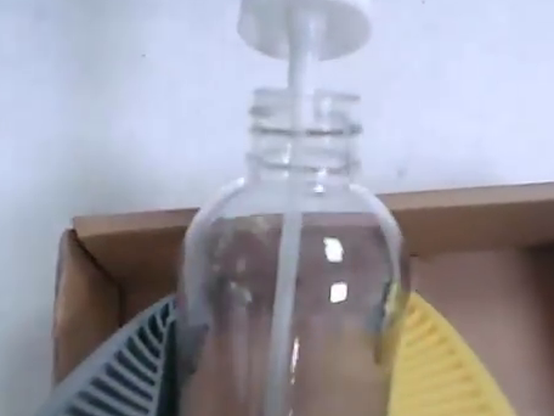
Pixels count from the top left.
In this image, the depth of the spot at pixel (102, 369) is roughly 3.7 in.
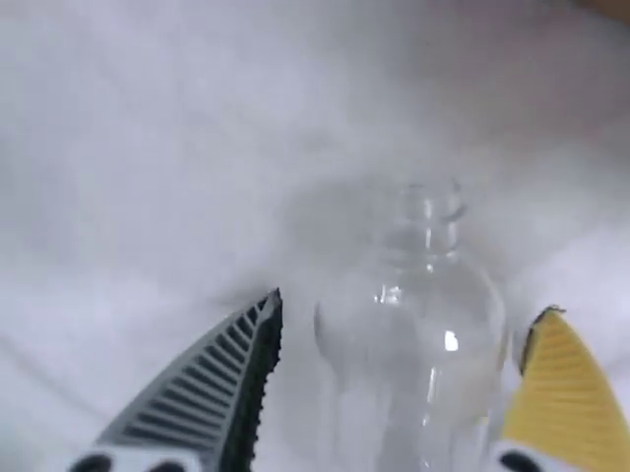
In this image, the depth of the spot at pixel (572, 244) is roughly 5.0 in.
